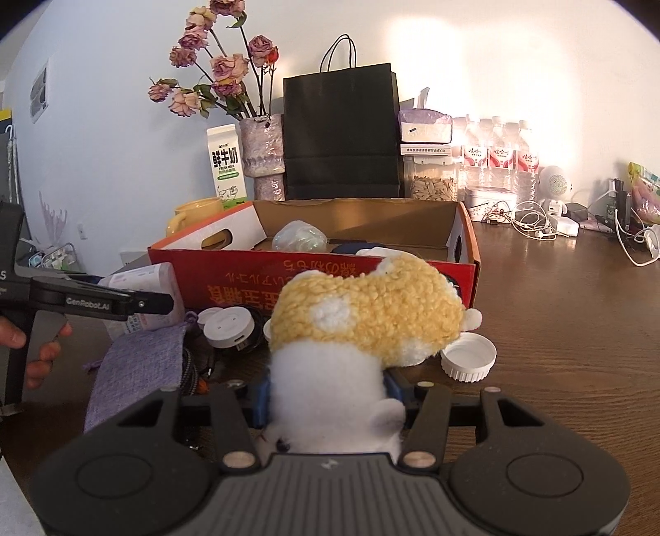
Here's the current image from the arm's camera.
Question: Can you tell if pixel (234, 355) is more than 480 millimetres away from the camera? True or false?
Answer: false

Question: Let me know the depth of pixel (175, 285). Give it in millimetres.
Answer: 278

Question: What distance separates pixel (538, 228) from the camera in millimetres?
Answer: 473

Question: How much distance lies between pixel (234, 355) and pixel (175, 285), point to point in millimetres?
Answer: 103

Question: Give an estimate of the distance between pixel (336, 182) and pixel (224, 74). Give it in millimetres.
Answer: 345

